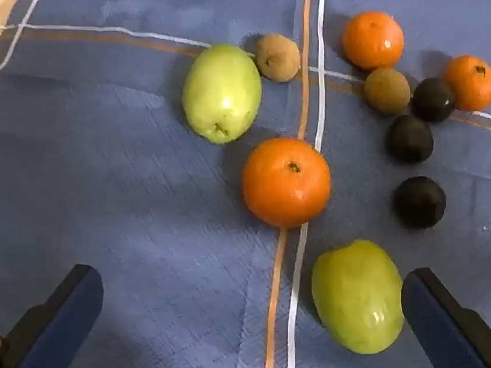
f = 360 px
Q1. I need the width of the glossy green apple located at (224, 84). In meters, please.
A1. That'd be about 0.036 meters.

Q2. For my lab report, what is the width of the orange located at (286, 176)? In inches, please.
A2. Approximately 1.5 inches.

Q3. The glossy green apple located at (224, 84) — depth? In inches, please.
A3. 6.2 inches, roughly.

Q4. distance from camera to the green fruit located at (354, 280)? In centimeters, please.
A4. Approximately 13.3 centimeters.

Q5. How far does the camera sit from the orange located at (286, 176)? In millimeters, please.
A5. 145 millimeters, roughly.

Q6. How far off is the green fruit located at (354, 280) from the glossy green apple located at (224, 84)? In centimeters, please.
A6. 10.0 centimeters

